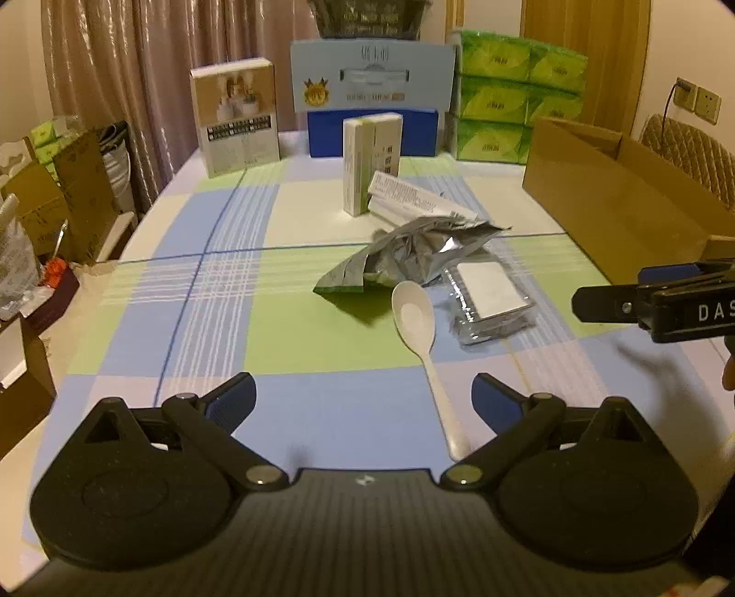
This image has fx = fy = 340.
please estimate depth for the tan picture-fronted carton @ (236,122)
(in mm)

Somewhere near 490 mm.

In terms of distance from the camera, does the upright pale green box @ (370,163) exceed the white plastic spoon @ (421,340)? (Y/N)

Y.

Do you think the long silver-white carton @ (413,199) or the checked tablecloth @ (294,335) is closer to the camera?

The checked tablecloth is the nearer one.

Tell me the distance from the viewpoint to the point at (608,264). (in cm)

I'd say 34.1 cm.

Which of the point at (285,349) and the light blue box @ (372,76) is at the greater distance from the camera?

The light blue box @ (372,76), by depth.

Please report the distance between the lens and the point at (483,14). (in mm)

The depth is 709 mm.

